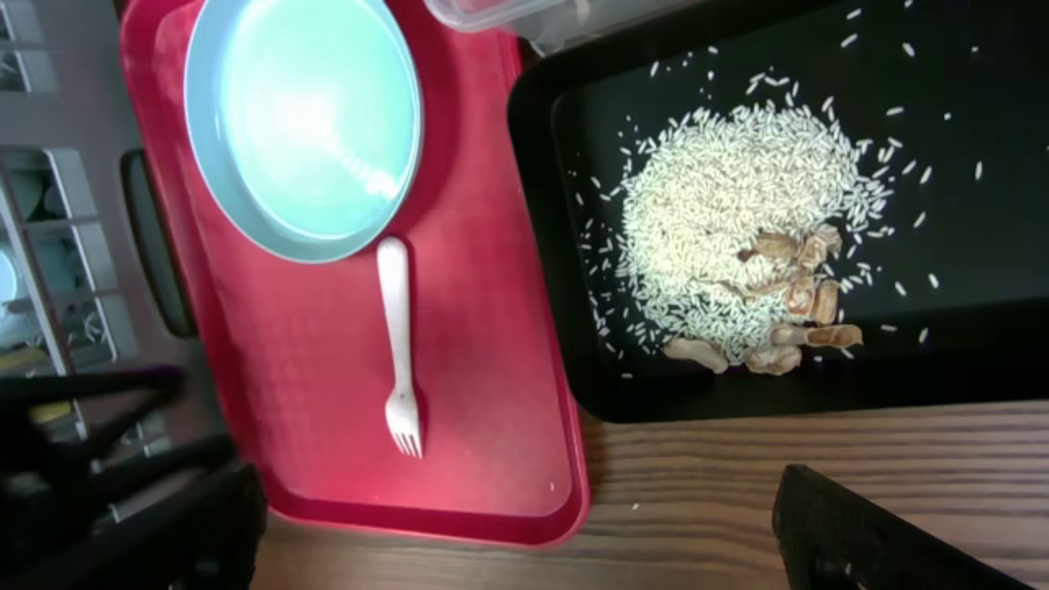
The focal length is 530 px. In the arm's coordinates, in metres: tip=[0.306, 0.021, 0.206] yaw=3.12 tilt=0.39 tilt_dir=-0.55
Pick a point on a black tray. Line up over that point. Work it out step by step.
Black tray: at (977, 361)
Where the gripper would land: (652, 271)
Gap right in the image ≈ 0.149 m
Gap up in the image ≈ -0.031 m
Image right, in the arm's axes = (cos(yaw), sin(yaw)) = (cos(3.12), sin(3.12)) = (-1.000, 0.022)
Image up, in the arm's axes = (-sin(yaw), cos(yaw)) = (-0.022, -1.000)
Move = gap right × image right + gap up × image up = 0.149 × (-1.000, 0.022) + (-0.031) × (-0.022, -1.000) = (-0.148, 0.034) m
Goal = tip + move = (0.306, 0.021) + (-0.148, 0.034) = (0.158, 0.055) m
Length of the move = √((-0.148)² + 0.034²) = 0.152 m
Lined up before moving (within 0.02 m)? 0.152 ≥ 0.02, so no
